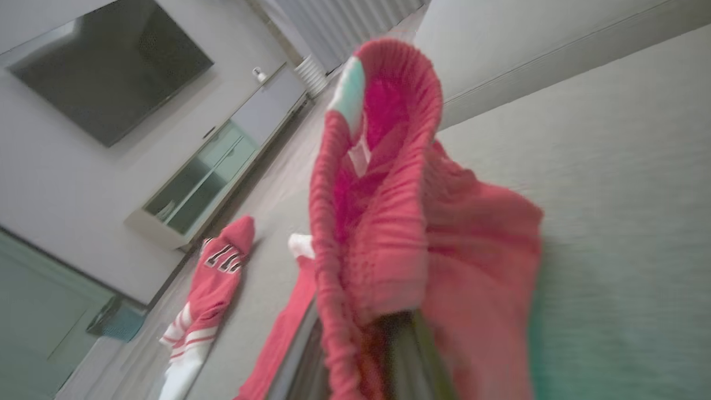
Question: Range to the spot at (224, 209) in m?
Answer: 2.54 m

Question: Estimate the distance between the camera and the spot at (91, 184). (Unit: m)
Answer: 1.85 m

Question: How far back from the lens is the spot at (110, 268) in m?
Answer: 1.83 m

Question: Is the camera closer to the spot at (569, 308) than to the spot at (120, 48)? Reply YES or NO.
Answer: YES

Question: what is distance of the spot at (121, 48) to the camera
(Unit: m)
Answer: 2.10 m

